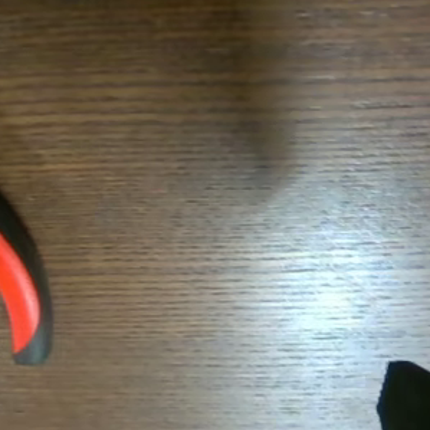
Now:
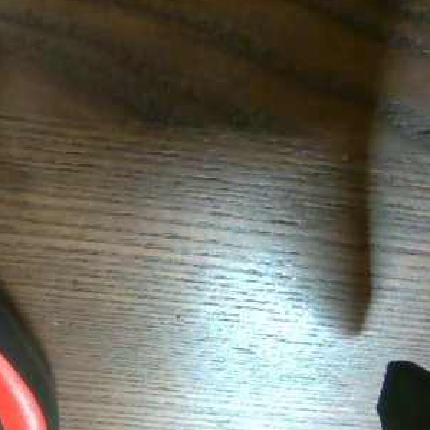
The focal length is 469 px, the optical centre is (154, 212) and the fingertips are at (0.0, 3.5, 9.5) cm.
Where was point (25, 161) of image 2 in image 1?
out of view
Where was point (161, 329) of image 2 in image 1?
[119, 191]
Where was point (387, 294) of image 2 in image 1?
[302, 127]
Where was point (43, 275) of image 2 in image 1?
[12, 153]
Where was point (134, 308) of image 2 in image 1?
[92, 174]
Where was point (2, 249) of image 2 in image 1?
out of view
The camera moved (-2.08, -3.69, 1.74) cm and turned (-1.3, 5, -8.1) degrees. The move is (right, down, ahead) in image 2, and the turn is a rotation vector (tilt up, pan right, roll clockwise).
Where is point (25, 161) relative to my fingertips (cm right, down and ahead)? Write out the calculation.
Same point in image 1: out of view, so can't triangulate
Depth ≈ 8.7 cm
Right of the camera = (x − centre x) × depth ÷ focal length = (25 − 154) × 8.7 ÷ 469 = -2.4 cm
Down from the camera = (y − centre y) × depth ÷ focal length = (161 − 212) × 8.7 ÷ 469 = -0.9 cm
From the fingertips = (right, down, depth) − fingertips = (-2.4, -0.9, 8.7) − (0.0, 3.5, 9.5) = (-2.4, -4.4, -0.8) cm
If I closed now, would that point be between the fingertips? no
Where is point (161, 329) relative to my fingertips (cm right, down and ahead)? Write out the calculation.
Same point in image 1: (119, 191)
Lens distortion: small
Without the rotation = (119, 191) rotated by (1.3, -5, 8.1) degrees = (82, 172)
Shift in y = 172 − 329 = -157 px
Pixels from centre = 172 − 212 = -40 px
Depth = (focal length × move down − pixels from centre × move ahead) ÷ shift = (469 × (-3.69) − (-40) × 1.74) ÷ (-157) = (-1730.61 − (-69.6)) ÷ (-157) = -1661.01 ÷ (-157) = 10.6 cm
Right of the camera = (x − centre x) × depth ÷ focal length = (161 − 154) × 10.6 ÷ 469 = 0.2 cm
Down from the camera = (y − centre y) × depth ÷ focal length = (329 − 212) × 10.6 ÷ 469 = 2.6 cm
From the fingertips = (right, down, depth) − fingertips = (0.2, 2.6, 10.6) − (0.0, 3.5, 9.5) = (0.2, -0.9, 1.1) cm
If I closed now, would that point be between the fingertips? maybe
